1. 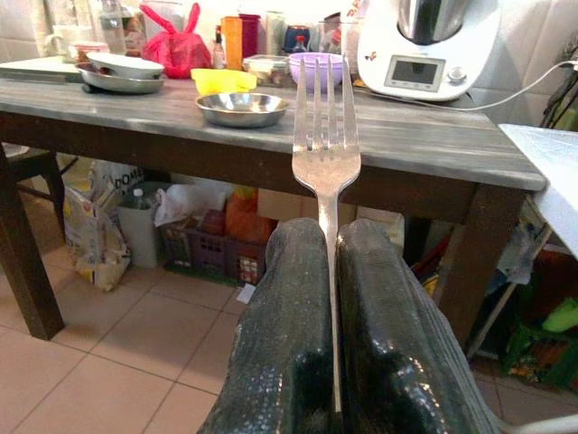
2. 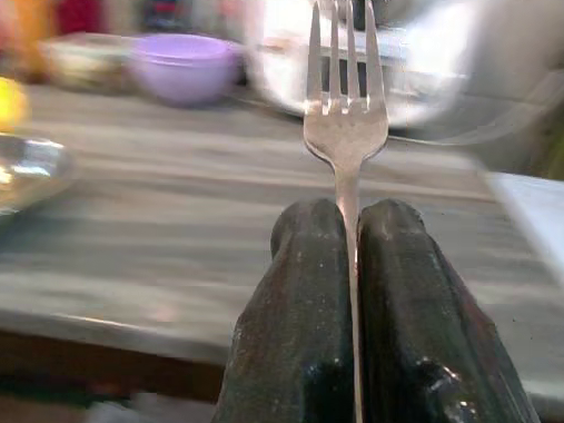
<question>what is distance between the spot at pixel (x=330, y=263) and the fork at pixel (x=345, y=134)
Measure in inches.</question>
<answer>2.3</answer>
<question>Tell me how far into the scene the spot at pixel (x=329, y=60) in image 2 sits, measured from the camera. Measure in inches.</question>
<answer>5.5</answer>
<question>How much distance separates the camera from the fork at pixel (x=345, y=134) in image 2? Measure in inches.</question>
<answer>4.8</answer>
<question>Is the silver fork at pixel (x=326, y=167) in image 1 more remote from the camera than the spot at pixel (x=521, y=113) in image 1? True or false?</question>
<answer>false</answer>
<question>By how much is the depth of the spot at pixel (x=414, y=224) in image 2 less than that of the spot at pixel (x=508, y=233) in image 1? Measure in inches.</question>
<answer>17.2</answer>
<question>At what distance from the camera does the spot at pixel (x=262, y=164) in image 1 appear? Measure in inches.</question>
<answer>22.9</answer>
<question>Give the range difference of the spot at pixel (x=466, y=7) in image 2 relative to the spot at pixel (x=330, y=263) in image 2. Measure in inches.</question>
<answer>20.0</answer>
